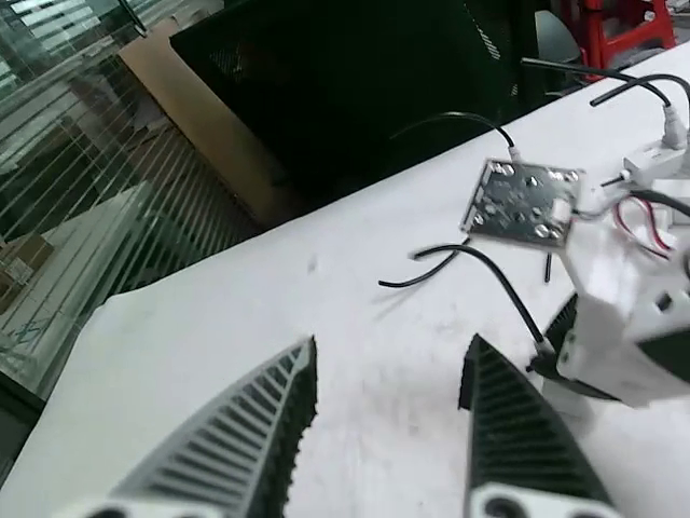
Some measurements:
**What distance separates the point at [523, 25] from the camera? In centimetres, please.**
67.0cm

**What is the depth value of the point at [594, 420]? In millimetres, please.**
278mm

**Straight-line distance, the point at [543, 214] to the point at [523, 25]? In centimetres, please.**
58.3cm

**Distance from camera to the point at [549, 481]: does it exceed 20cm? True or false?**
false

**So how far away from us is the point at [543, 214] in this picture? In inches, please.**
7.8in

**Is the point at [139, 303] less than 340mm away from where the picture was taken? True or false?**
false

